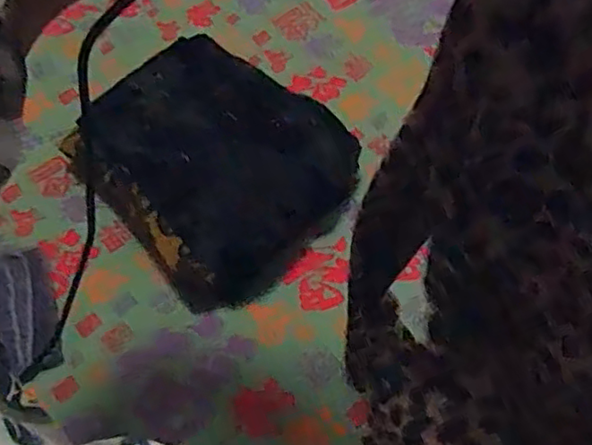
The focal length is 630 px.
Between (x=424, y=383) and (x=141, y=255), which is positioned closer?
(x=424, y=383)

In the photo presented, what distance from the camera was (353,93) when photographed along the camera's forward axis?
3.049ft

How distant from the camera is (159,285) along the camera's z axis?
74.0cm

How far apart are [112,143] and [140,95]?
6.8 centimetres

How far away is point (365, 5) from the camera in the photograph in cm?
101.6

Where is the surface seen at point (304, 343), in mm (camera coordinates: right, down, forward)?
(9, 136, 708)

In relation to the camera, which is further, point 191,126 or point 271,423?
point 191,126

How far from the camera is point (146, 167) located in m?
0.760

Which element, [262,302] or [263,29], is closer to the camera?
[262,302]

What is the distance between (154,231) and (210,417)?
21.7 cm

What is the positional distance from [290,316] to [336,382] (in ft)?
0.310

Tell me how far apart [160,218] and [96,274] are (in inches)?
4.14

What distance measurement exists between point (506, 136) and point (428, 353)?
0.191m

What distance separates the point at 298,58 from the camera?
3.140 feet

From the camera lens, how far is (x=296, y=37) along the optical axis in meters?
0.983

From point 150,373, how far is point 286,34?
0.564 metres

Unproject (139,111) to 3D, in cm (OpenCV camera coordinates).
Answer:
(-19.1, -13.4, 76.1)

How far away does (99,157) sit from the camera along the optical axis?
756 mm

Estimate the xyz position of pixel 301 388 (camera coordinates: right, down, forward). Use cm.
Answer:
(0.6, 18.0, 67.9)

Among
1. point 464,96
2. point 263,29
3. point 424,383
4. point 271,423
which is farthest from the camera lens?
point 263,29

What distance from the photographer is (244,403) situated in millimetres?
673

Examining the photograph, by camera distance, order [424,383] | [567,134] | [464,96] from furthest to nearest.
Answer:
[424,383] → [464,96] → [567,134]

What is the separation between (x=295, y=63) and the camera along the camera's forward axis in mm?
951
